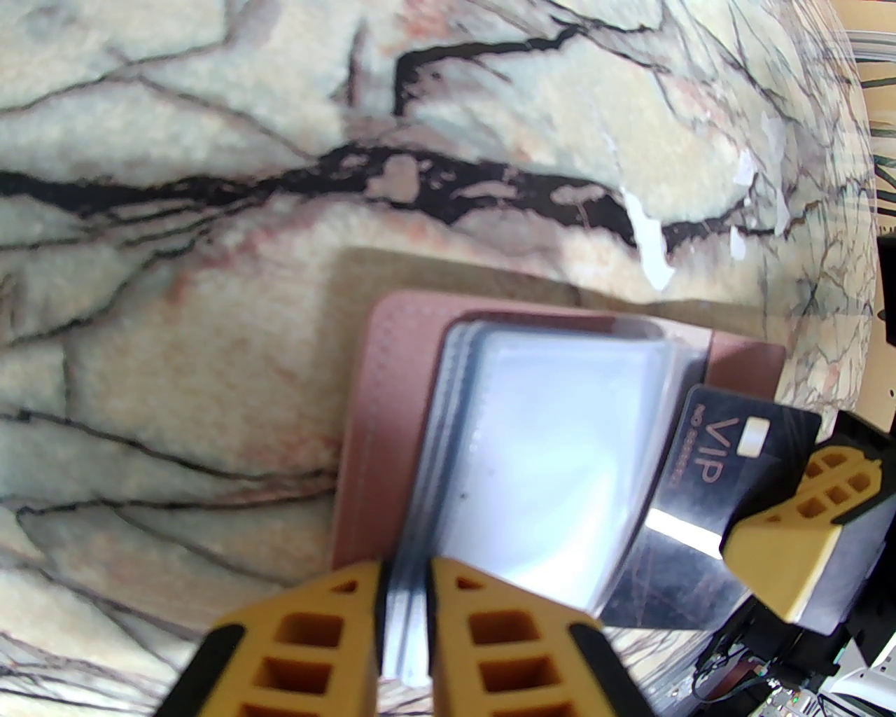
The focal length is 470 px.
the black card at [734, 448] lateral displacement from the jaws:
0.097 m to the right
the black card at [734, 448] forward distance from tips along the approach axis:
0.013 m
